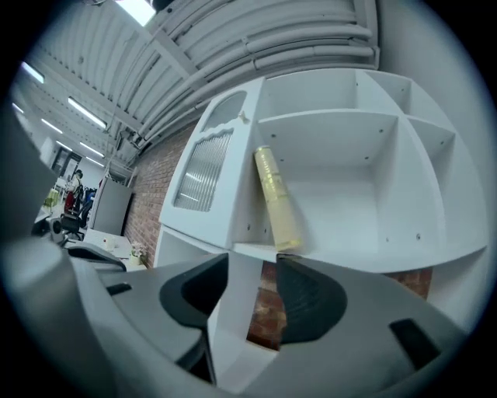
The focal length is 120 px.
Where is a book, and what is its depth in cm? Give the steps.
Location: (276, 198)
Edges: (264, 201), (288, 195)
Apparent span = sqrt((288 - 264)^2 + (201 - 195)^2) = 25 px
True span: about 4.5 cm
Distance = focal length * true span / apparent span = 120 * 4.5 / 25 = 21.6 cm
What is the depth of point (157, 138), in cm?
186.2
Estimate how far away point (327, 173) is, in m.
0.395
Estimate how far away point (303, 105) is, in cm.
43.8
